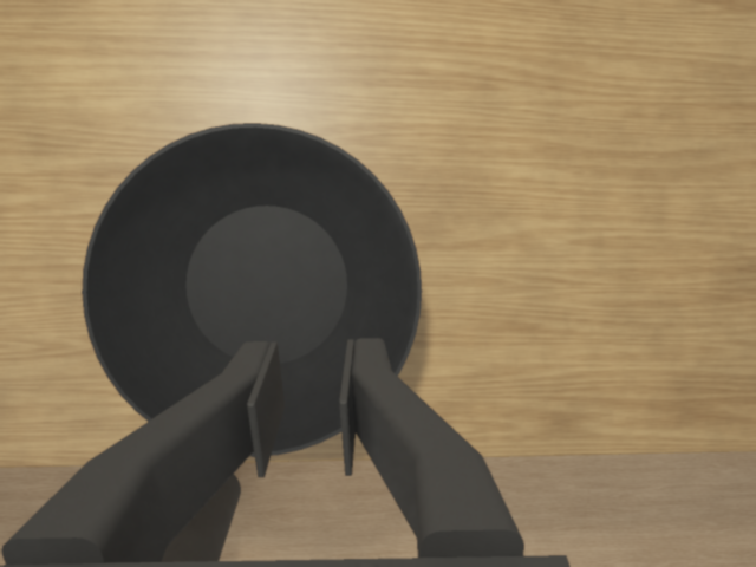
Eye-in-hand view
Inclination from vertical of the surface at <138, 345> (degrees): 27°
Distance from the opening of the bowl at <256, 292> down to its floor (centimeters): 8.8 cm
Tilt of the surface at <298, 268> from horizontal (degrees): 0°
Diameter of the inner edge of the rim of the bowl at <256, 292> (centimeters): 22.4 cm
